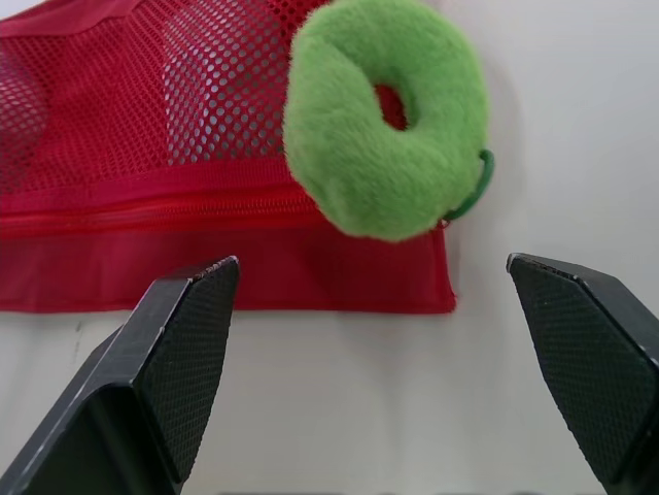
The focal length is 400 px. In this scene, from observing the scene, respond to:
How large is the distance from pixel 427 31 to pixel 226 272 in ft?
0.278

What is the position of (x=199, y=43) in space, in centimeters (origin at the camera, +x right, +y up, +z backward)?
(-5.2, 8.2, -16.1)

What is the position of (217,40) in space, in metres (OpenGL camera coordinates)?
(-0.043, 0.081, -0.156)

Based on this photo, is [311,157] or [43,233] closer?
[311,157]

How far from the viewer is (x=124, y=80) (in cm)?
18.3

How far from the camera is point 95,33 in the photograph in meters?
0.199

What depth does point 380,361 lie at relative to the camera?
4.83 inches

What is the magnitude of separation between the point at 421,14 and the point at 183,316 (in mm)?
100

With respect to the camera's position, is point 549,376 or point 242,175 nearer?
point 549,376

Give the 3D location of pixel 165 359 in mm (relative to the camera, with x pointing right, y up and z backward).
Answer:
(-25, -18, -62)

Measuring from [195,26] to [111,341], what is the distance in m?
0.151

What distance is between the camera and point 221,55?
0.154m

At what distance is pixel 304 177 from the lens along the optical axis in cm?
10.2

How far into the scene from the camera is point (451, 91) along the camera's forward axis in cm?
11.0

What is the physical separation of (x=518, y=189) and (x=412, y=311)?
0.050 metres

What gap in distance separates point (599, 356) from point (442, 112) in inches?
2.81

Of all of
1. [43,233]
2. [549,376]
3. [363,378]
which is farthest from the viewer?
[43,233]

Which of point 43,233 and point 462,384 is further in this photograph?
point 43,233

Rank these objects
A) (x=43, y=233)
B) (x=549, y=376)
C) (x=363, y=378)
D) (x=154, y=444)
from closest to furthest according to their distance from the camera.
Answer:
(x=154, y=444), (x=549, y=376), (x=363, y=378), (x=43, y=233)

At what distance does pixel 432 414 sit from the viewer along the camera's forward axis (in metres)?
0.114

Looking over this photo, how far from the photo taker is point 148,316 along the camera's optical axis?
0.066 m

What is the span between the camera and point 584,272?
0.076 metres

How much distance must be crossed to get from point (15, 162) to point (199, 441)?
0.185 m
